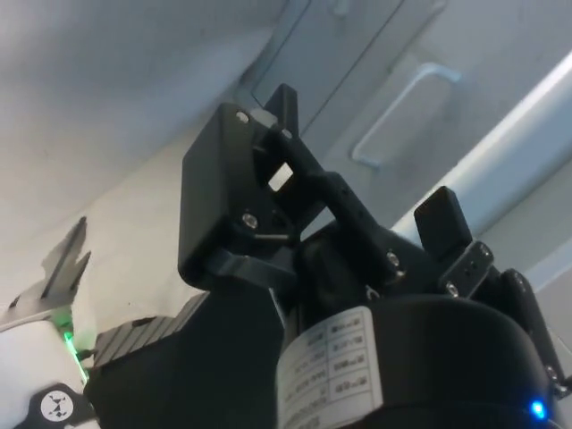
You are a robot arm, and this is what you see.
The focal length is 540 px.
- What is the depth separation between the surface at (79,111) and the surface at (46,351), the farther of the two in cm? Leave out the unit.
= 21
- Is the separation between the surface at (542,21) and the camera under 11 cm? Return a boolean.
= False
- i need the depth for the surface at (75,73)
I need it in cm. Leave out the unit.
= 43
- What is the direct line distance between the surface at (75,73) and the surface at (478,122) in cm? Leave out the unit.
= 31
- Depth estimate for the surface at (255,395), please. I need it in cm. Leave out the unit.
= 116
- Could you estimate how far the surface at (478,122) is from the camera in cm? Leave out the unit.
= 29
